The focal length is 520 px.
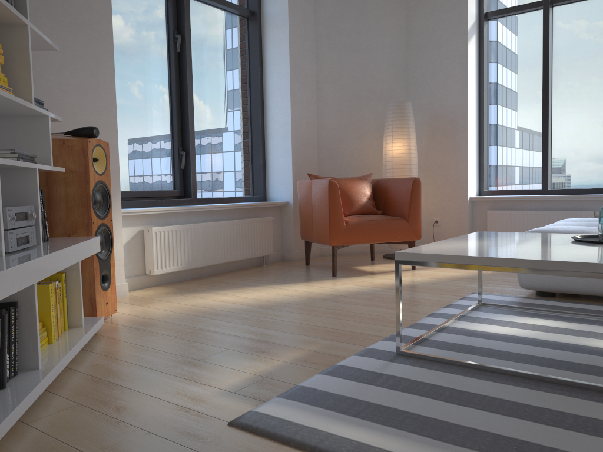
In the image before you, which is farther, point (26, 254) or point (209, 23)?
point (209, 23)

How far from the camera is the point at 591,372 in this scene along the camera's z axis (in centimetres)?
193

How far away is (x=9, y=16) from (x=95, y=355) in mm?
1453

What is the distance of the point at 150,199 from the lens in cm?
433

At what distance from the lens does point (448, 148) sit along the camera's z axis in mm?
5368

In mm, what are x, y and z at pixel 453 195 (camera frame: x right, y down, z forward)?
(1560, -318, 5374)

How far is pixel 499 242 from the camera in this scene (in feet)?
7.98

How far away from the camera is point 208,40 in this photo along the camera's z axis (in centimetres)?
483

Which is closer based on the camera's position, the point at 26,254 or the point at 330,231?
the point at 26,254

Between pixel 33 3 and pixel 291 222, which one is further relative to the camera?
pixel 291 222

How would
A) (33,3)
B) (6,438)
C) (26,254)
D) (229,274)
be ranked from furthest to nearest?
1. (229,274)
2. (33,3)
3. (26,254)
4. (6,438)

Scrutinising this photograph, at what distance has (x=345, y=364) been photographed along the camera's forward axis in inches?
81.8

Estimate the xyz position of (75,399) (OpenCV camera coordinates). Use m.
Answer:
(-0.79, 0.61, 1.82)

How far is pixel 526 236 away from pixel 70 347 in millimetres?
2222

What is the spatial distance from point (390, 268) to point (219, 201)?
65.8 inches

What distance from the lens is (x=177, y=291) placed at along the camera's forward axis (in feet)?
12.4

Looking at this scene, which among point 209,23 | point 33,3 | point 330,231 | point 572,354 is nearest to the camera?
point 572,354

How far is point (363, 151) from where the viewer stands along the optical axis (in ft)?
18.2

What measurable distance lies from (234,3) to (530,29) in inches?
117

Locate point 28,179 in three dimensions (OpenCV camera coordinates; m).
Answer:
(-1.17, -0.20, 2.23)

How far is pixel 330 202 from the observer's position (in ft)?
13.6

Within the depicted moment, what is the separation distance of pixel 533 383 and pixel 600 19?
14.5 ft

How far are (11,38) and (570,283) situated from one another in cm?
317
